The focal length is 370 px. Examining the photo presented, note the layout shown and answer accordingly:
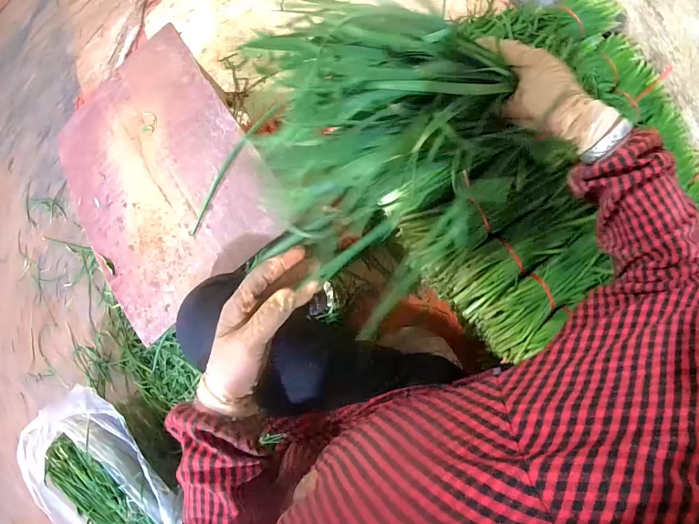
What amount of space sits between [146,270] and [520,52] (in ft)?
1.84

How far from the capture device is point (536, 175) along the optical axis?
0.50 metres

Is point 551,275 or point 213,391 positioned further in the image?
point 551,275

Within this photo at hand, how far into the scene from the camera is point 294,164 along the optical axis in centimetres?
31.9

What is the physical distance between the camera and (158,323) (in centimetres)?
50.7

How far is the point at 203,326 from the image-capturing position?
39.6 centimetres

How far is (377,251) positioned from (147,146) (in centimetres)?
51.7

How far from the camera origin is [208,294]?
0.40 m

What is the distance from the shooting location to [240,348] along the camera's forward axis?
0.29 meters

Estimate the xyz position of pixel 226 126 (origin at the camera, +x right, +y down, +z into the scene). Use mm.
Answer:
(-182, -194, 484)

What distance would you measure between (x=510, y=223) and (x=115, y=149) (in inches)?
26.17

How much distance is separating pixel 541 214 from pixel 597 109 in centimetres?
30.4

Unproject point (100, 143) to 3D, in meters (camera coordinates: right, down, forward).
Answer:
(-0.440, -0.199, 0.504)

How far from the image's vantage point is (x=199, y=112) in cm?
48.7

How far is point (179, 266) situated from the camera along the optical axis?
1.628 feet

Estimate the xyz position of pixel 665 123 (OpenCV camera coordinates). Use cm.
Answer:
(64.2, -28.9, 49.7)

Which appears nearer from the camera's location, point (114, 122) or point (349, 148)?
point (349, 148)

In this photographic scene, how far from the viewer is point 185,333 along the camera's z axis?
0.39 metres

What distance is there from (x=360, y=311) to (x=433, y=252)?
0.990ft

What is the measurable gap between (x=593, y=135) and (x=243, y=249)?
44.1 cm
